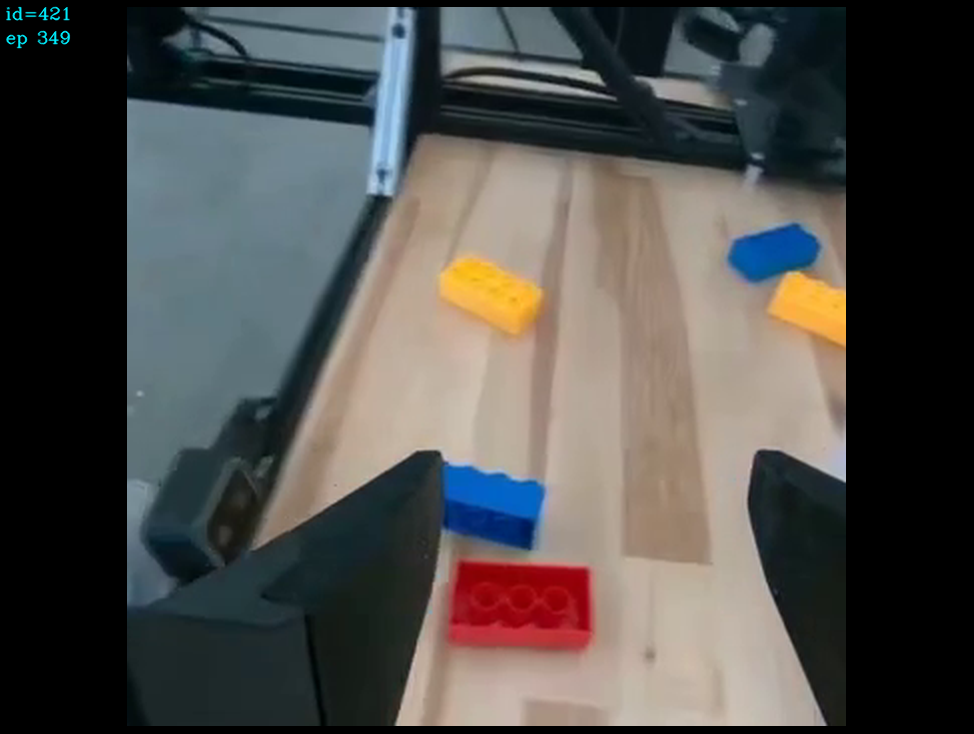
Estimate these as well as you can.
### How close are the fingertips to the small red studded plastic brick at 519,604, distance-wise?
Approximately 0.202m.

